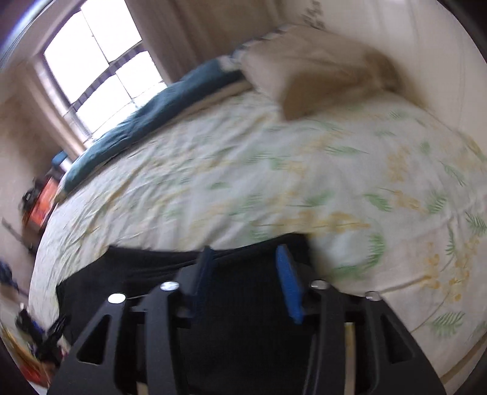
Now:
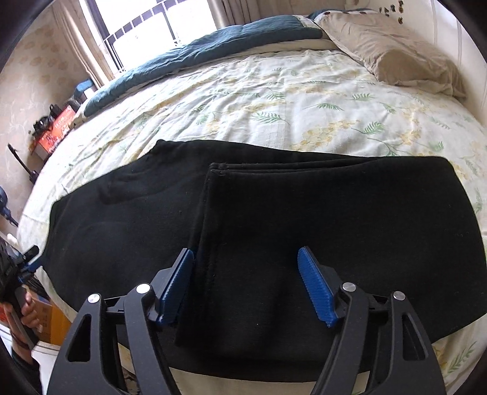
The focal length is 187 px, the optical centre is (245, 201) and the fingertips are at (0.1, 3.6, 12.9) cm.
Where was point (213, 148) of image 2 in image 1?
[133, 253]
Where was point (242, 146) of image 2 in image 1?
[147, 253]
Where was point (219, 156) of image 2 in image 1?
[136, 260]
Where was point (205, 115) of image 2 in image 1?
[135, 213]
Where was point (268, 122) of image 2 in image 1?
[168, 219]
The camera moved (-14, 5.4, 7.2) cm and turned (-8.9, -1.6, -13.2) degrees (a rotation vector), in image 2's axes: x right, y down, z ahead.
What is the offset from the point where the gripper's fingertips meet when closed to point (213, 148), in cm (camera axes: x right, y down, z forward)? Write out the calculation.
Match in image 1: (133, 253)
Lens distortion: too large to triangulate
Estimated depth ≈ 17.7 cm
Right of the camera ≈ -3.2 cm
Down from the camera ≈ -5.2 cm
Offset = (right, down, depth) - fingertips = (-3.2, -5.2, 17.7) - (0.1, 3.6, 12.9) = (-3.3, -8.8, 4.8) cm
If I closed now, would that point be between the fingertips? no
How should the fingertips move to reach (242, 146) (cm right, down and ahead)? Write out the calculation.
Match in image 1: (147, 253)
Lens distortion: too large to triangulate
Estimated depth ≈ 17.1 cm
Right of the camera = (x - centre x) × depth / focal length = (242 - 245) × 17.1 / 187 = -0.3 cm
Down from the camera = (y - centre y) × depth / focal length = (146 - 201) × 17.1 / 187 = -5.0 cm
Offset = (right, down, depth) - fingertips = (-0.3, -5.0, 17.1) - (0.1, 3.6, 12.9) = (-0.4, -8.6, 4.2) cm
If I closed now, would that point be between the fingertips? no
